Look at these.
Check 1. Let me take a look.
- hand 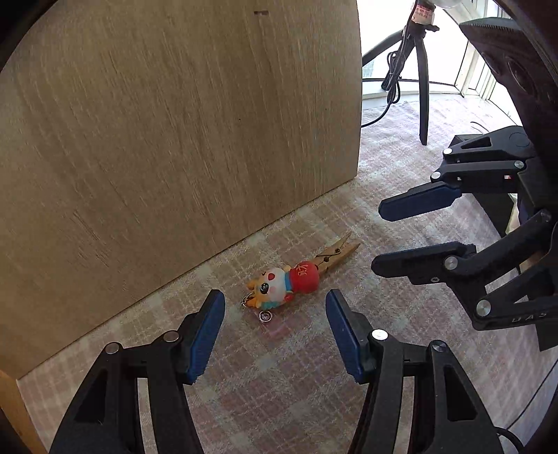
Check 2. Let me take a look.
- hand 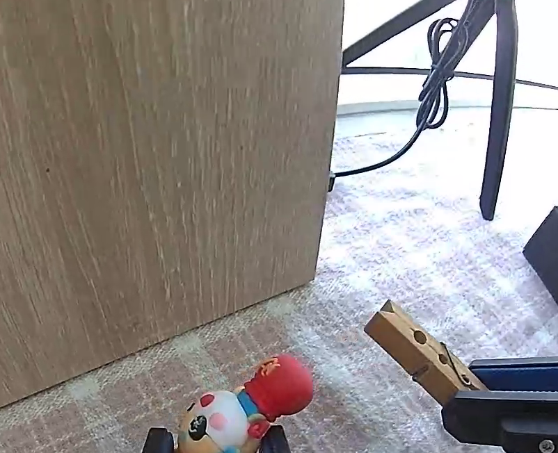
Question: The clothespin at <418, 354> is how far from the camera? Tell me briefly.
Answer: I'd estimate 4.4 inches.

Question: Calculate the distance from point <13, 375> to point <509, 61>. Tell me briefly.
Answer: Around 11.7 inches.

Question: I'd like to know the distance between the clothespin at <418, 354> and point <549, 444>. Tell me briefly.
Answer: Looks like 1.8 inches.

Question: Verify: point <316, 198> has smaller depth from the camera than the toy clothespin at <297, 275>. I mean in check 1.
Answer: no

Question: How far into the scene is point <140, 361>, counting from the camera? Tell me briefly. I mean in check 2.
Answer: About 6.1 inches.

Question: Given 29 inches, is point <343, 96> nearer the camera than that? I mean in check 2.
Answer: yes

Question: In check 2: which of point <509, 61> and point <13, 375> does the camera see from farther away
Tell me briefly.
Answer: I'd go with point <509, 61>.

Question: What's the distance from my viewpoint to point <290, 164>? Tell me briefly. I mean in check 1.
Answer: Estimated at 5.3 inches.

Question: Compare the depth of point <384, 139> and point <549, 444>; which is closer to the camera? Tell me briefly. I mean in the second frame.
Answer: Point <549, 444> is closer to the camera.

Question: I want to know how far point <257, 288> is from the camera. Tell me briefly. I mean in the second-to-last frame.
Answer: It's about 4.9 inches away.

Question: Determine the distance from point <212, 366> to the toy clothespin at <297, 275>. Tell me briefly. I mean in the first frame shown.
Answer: 3.2 inches

